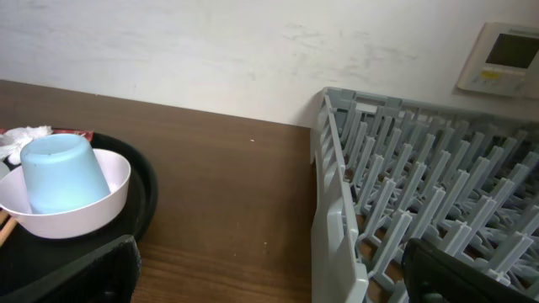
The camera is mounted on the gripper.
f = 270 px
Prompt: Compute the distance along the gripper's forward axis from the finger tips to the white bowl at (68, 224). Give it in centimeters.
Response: 14.2 cm

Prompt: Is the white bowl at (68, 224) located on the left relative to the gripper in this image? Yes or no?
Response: yes

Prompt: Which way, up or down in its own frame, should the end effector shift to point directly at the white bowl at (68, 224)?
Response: down

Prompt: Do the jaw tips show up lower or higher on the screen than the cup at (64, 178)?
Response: lower

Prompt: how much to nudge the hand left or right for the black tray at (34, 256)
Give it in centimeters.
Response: 22.8 cm left

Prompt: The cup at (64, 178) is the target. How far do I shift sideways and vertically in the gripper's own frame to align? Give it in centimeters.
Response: 19.9 cm left and 6.3 cm down

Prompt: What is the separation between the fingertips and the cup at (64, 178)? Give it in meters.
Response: 0.261 m

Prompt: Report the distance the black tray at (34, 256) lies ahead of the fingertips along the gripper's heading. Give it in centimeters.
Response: 12.5 cm

